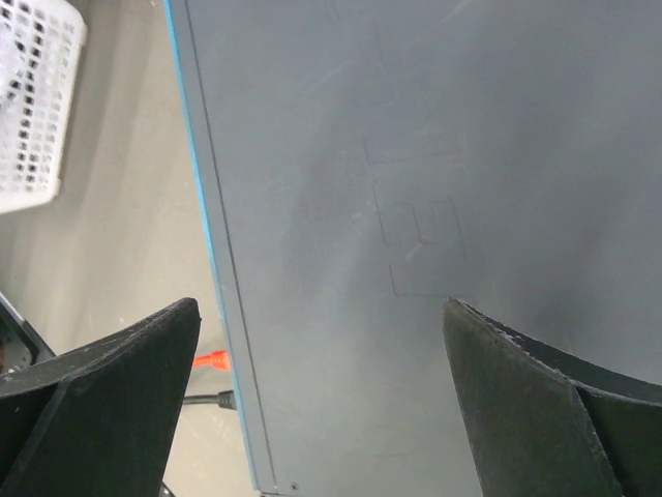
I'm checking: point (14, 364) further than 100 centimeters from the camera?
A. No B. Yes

A

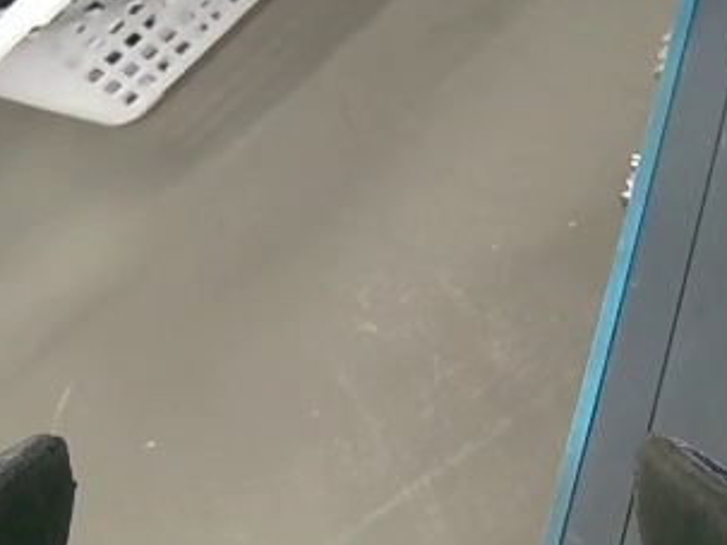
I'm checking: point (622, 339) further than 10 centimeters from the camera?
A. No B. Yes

B

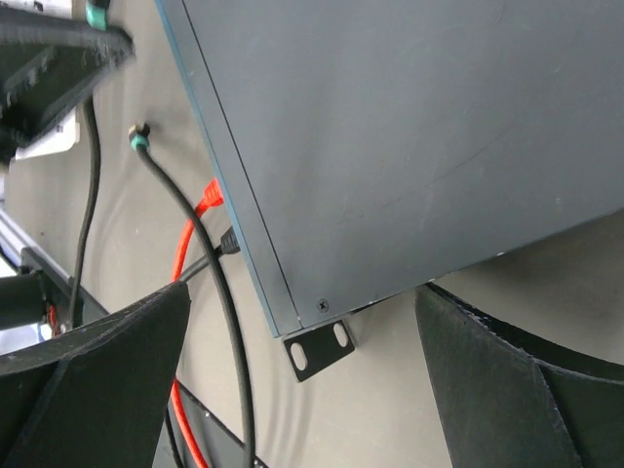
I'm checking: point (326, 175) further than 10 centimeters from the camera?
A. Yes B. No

A

